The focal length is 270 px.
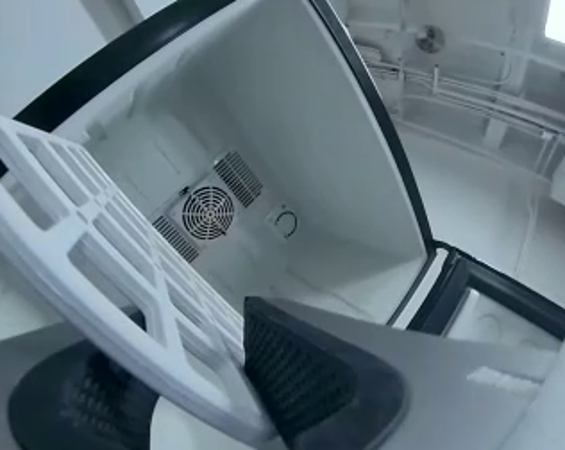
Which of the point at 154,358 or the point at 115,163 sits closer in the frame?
the point at 154,358

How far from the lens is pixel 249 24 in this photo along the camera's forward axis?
0.694 feet

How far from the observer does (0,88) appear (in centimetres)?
57.3

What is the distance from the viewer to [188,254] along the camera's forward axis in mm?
386

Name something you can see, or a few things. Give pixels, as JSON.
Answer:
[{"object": "shelf", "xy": [77, 224]}]

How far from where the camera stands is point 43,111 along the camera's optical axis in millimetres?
98

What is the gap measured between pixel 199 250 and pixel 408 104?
258.3cm

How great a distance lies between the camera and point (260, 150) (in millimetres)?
409

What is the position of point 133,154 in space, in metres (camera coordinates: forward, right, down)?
(0.301, -0.189, -0.088)

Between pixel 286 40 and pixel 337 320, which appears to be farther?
pixel 286 40

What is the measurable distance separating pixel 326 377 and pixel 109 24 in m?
1.31

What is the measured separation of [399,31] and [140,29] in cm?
231.3

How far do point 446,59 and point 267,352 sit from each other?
2.40m

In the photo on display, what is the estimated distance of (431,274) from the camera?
35.2 centimetres

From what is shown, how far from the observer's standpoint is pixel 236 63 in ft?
0.90

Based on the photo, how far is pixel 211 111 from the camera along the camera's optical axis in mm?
351

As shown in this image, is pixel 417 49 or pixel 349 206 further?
pixel 417 49

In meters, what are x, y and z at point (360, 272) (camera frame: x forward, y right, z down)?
(0.402, 0.111, 0.068)
